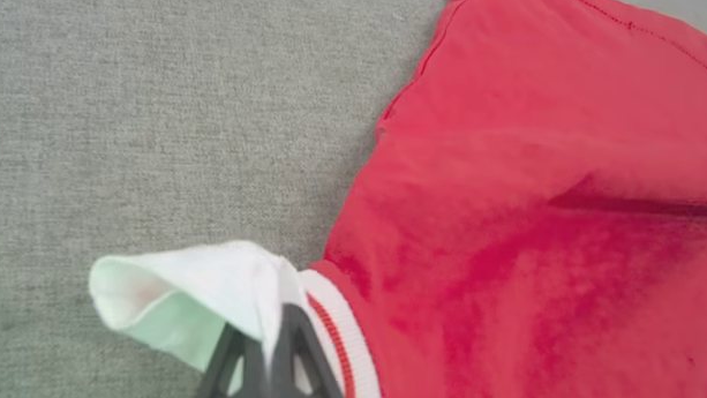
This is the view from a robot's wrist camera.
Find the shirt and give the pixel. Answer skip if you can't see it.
(639, 346)

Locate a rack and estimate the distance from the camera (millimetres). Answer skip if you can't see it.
skip

